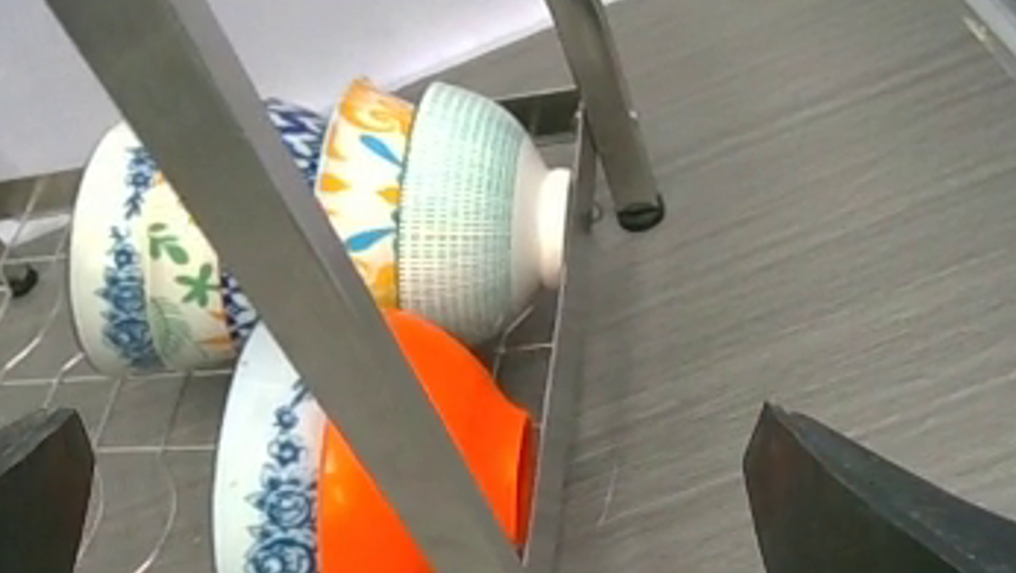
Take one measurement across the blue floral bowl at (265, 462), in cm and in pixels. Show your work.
True size ≈ 3.2 cm
Edge pixels: (214, 481), (314, 479)
Size in pixels = √((314 − 214)² + (481 − 479)²) = 100 px
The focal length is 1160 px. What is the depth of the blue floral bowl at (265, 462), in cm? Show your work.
Depth = focal length × true size ÷ size in pixels = 1160 × 3.2 ÷ 100 = 37.1 cm
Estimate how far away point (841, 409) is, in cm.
45.2
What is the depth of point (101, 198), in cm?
47.2
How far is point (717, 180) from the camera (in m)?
0.553
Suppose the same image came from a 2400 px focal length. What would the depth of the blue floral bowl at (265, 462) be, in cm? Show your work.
Depth = focal length × true size ÷ size in pixels = 2400 × 3.2 ÷ 100 = 76.8 cm
